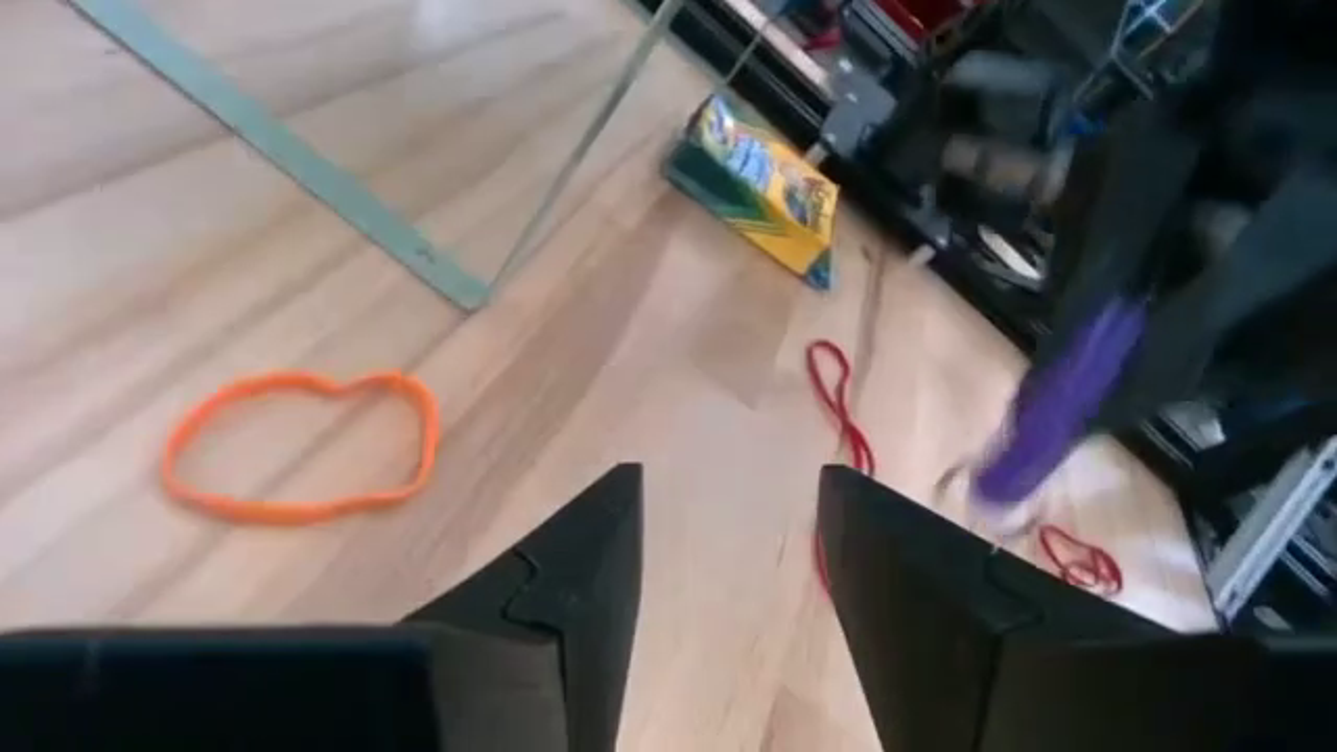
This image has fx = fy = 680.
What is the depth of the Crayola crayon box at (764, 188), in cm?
37.7
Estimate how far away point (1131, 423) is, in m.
0.16
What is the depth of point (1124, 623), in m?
0.06
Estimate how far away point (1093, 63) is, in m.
0.39
